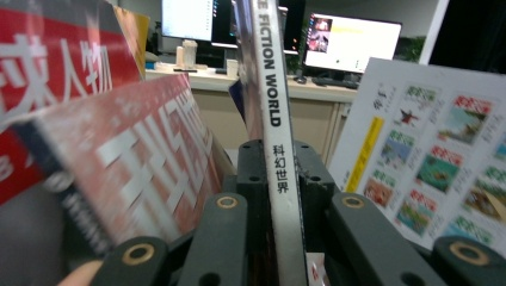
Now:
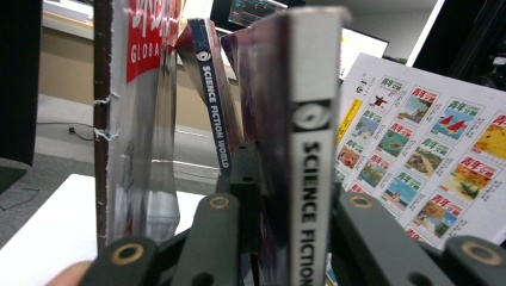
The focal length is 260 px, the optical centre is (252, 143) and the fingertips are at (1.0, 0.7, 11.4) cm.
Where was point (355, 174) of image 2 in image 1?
[390, 216]
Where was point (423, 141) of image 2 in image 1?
[482, 170]
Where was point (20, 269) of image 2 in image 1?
out of view
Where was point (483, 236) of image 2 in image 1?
out of view
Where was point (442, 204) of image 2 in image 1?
out of view
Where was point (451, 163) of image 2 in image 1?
out of view
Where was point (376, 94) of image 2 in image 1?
[401, 109]
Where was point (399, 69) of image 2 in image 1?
[427, 73]
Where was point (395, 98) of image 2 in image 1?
[430, 112]
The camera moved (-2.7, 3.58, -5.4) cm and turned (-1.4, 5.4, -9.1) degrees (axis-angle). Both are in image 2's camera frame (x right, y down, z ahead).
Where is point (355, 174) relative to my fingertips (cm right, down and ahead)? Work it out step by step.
Same point in image 1: (390, 216)
Lens distortion: small
With the camera's turn undone = (390, 216) rotated by (1.4, -5.4, 9.1) degrees = (347, 224)
Disparity in y = 224 - 174 = 50 px
Pixels from centre = 224 - 143 = 81 px
Depth = (focal length * move down - pixels from centre * move ahead) / disparity = (260 * 3.58 - 81 * (-5.4)) / 50 = (930.8 - (-437.4)) / 50 = 1368.2 / 50 = 27.4 cm
Right of the camera = (x - centre x) * depth / focal length = (355 - 252) * 27.4 / 260 = 10.9 cm
Down from the camera = (y - centre y) * depth / focal length = (174 - 143) * 27.4 / 260 = 3.3 cm
Offset = (right, down, depth) - fingertips = (10.9, 3.3, 27.4) - (1.0, 0.7, 11.4) = (9.9, 2.6, 16.0) cm
Between the fingers? no
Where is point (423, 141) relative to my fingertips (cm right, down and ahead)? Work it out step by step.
Same point in image 1: (482, 170)
Lens distortion: small
With the camera's turn undone = (482, 170) rotated by (1.4, -5.4, 9.1) degrees = (435, 193)
Disparity in y = 193 - 141 = 52 px
Pixels from centre = 193 - 143 = 50 px
Depth = (focal length * move down - pixels from centre * move ahead) / disparity = (260 * 3.58 - 50 * (-5.4)) / 52 = (930.8 - (-270)) / 52 = 1200.8 / 52 = 23.1 cm
Right of the camera = (x - centre x) * depth / focal length = (423 - 252) * 23.1 / 260 = 15.2 cm
Down from the camera = (y - centre y) * depth / focal length = (141 - 143) * 23.1 / 260 = -0.2 cm
Offset = (right, down, depth) - fingertips = (15.2, -0.2, 23.1) - (1.0, 0.7, 11.4) = (14.2, -0.9, 11.7) cm
Between the fingers? no
